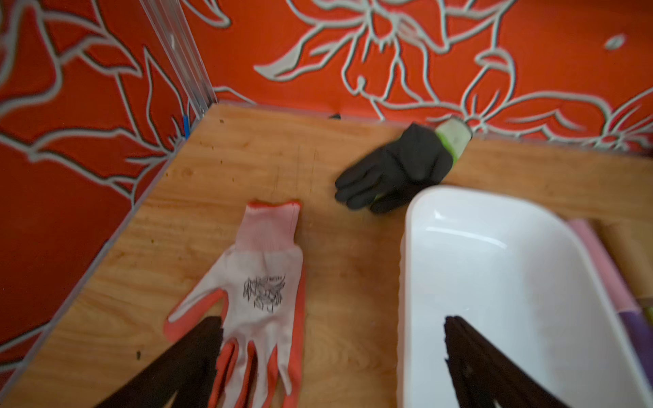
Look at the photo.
Question: How far away does the orange-and-white glove @ <261, 282> sit from the point where this was shot? Report lengths in meters.
Answer: 0.232 meters

Question: Using depth, how far is pixel <395, 175> from the orange-and-white glove @ <261, 282>? Report lengths in meters.
Answer: 0.208 meters

Question: I wonder if pixel <395, 175> is further away from the camera than pixel <211, 370>. True or false?
Answer: True

Question: Estimate, in the real 3D scene, the distance from pixel <232, 239> to pixel <126, 261>. Report lengths in meters.
Answer: 0.115 meters

Question: Pixel <450, 318>: less than 0.2 meters from camera? True or false?
Answer: True

Question: Tell me if pixel <232, 239> is beyond 0.13 meters from the camera. True or false?
Answer: True

